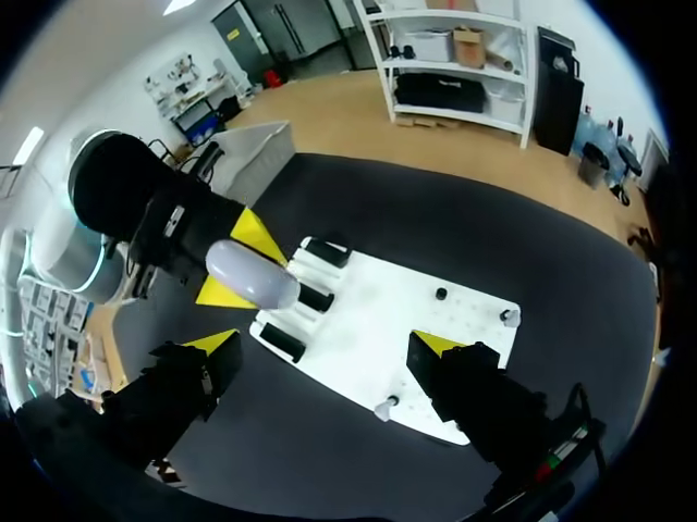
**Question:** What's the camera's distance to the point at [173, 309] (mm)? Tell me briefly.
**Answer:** Depth: 359 millimetres.

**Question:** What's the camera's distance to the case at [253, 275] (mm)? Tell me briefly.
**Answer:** Depth: 111 millimetres.

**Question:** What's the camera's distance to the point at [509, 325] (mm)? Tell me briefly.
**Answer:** Depth: 184 millimetres.

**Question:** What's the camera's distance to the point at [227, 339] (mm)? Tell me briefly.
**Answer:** Depth: 89 millimetres.

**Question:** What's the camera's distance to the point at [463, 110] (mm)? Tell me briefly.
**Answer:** Depth: 1315 millimetres.

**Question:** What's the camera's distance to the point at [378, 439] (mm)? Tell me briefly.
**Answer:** Depth: 177 millimetres.

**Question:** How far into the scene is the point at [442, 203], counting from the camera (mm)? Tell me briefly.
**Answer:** About 296 millimetres.

